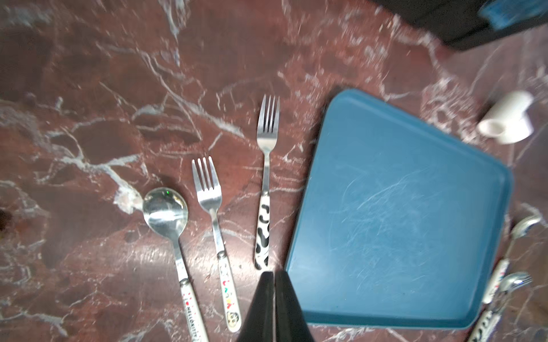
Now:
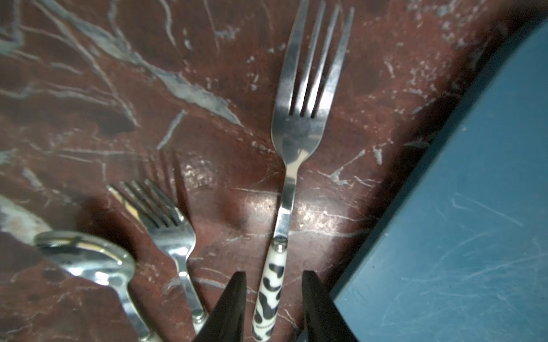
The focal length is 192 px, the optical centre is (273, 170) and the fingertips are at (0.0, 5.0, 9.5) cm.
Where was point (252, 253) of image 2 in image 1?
[251, 206]
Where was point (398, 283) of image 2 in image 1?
[328, 216]
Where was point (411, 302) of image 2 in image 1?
[339, 228]
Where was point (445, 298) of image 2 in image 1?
[355, 223]
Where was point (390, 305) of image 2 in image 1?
[329, 232]
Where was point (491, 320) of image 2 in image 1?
[384, 238]
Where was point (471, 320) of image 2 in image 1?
[375, 239]
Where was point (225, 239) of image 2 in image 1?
[237, 198]
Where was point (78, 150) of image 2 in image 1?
[172, 152]
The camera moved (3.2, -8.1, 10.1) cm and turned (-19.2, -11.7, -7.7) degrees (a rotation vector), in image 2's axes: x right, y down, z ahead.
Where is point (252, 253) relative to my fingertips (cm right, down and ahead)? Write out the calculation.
Match in image 1: (251, 206)
Lens distortion: small
Without the rotation = (251, 206) rotated by (19.2, 11.7, 7.7) degrees = (290, 140)
Disparity in y = 140 - 253 = -113 px
Pixels from centre = 140 - 170 = -30 px
Depth = (focal length · move down - pixels from centre · move ahead) / disparity = (192 · (-8.1) - (-30) · 10.1) / (-113) = (-1555.2 - (-303)) / (-113) = -1252.2 / (-113) = 11.1 cm
Right of the camera ≈ -1.3 cm
Down from the camera ≈ 4.6 cm
Offset = (right, down, depth) - fingertips = (-1.3, 4.6, 11.1) - (0.0, 5.0, 9.5) = (-1.3, -0.4, 1.6) cm
Between the fingers? no
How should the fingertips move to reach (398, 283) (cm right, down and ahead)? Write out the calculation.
Match in image 1: (328, 216)
Lens distortion: small
Without the rotation = (328, 216) rotated by (19.2, 11.7, 7.7) degrees = (369, 162)
Disparity in y = 162 - 283 = -121 px
Pixels from centre = 162 - 170 = -8 px
Depth = (focal length · move down - pixels from centre · move ahead) / disparity = (192 · (-8.1) - (-8) · 10.1) / (-121) = (-1555.2 - (-80.8)) / (-121) = -1474.4 / (-121) = 12.2 cm
Right of the camera ≈ 7.9 cm
Down from the camera ≈ 6.8 cm
Offset = (right, down, depth) - fingertips = (7.9, 6.8, 12.2) - (0.0, 5.0, 9.5) = (7.9, 1.8, 2.7) cm
Between the fingers? no
